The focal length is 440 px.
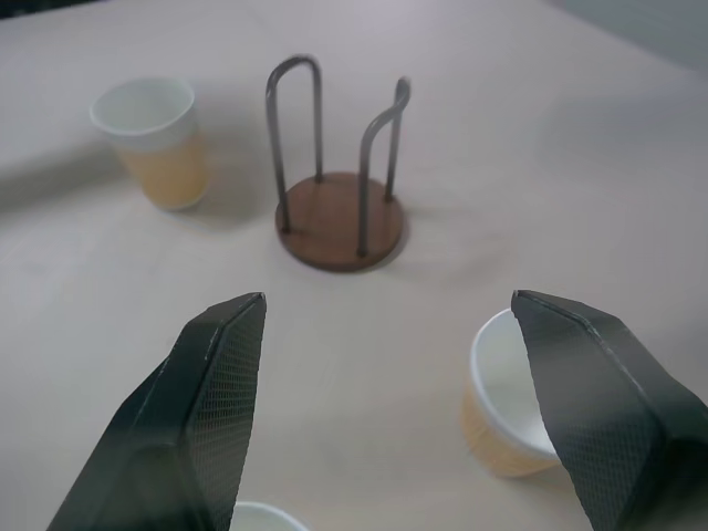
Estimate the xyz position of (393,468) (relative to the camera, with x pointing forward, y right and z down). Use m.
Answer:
(0.249, 0.025, 0.116)

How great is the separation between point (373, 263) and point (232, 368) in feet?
0.854

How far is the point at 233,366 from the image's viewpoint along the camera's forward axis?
0.078 m

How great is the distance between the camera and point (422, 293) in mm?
320

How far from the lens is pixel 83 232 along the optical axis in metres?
0.355

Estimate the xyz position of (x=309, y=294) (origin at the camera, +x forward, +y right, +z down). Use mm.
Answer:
(319, -29, 21)

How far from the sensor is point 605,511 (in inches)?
2.70

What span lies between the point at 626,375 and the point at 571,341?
13 millimetres

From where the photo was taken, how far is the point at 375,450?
25.5 cm

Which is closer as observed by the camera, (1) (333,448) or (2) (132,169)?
(1) (333,448)

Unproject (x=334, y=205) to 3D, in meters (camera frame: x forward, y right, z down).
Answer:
(0.364, -0.012, -0.051)

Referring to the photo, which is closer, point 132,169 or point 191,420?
point 191,420

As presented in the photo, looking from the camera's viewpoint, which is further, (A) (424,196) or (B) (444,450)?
(A) (424,196)

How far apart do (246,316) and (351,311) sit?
225 mm

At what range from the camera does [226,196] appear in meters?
0.376

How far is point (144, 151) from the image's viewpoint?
317 mm

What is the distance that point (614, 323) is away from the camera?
76 mm

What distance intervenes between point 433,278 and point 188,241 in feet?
0.639

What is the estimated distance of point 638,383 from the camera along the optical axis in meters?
0.063

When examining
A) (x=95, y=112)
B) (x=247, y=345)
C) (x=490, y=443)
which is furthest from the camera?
(x=95, y=112)

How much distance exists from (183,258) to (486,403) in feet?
0.812

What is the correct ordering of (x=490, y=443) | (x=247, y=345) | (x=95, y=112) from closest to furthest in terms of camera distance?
(x=247, y=345) < (x=490, y=443) < (x=95, y=112)

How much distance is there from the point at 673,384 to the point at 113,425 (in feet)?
0.267
